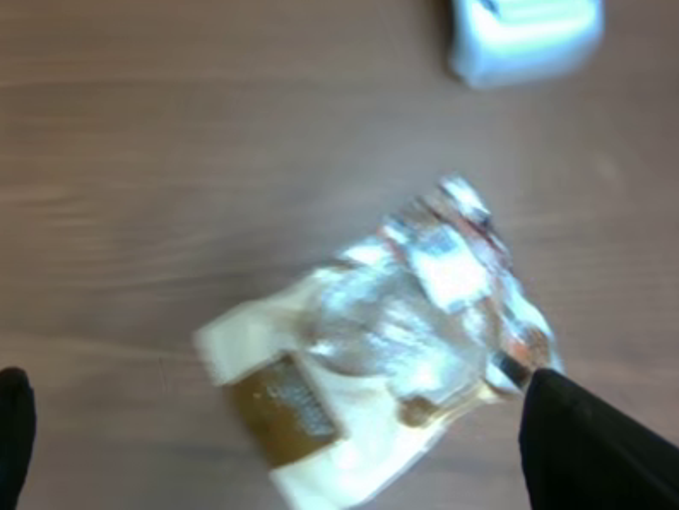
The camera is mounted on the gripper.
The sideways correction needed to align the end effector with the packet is 4in right.
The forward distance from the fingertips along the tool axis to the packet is 9in.
